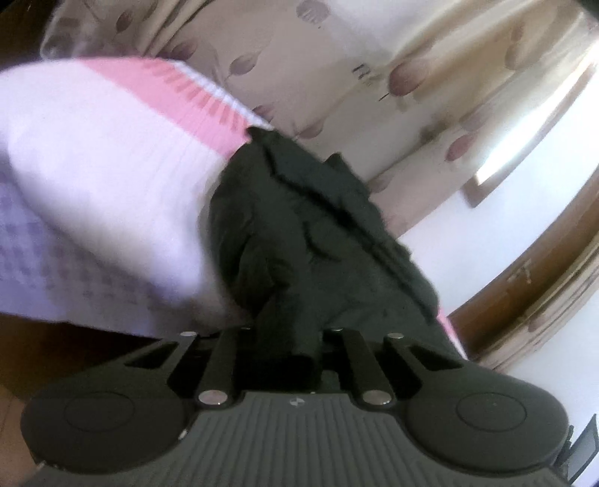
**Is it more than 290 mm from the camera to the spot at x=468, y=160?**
yes

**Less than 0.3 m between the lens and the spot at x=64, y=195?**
yes

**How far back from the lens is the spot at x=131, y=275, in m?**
I'd estimate 0.15 m.

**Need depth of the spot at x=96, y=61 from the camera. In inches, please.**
Depth: 9 in.

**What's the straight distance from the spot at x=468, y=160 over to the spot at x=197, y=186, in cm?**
Close to 83 cm.

